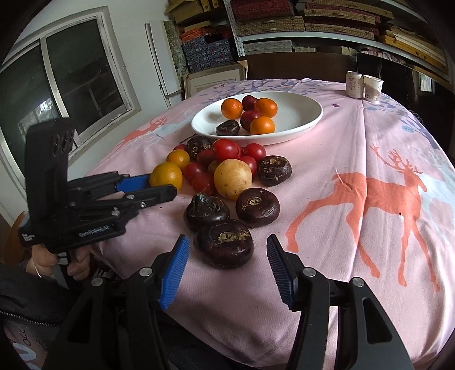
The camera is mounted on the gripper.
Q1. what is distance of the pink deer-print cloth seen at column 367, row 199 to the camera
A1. The depth at the pink deer-print cloth seen at column 367, row 199 is 0.146 m.

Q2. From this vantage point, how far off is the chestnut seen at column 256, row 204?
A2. The z-distance from the camera to the chestnut seen at column 256, row 204 is 0.157 m.

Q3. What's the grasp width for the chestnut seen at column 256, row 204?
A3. Edge to edge, the chestnut seen at column 256, row 204 spans 0.041 m.

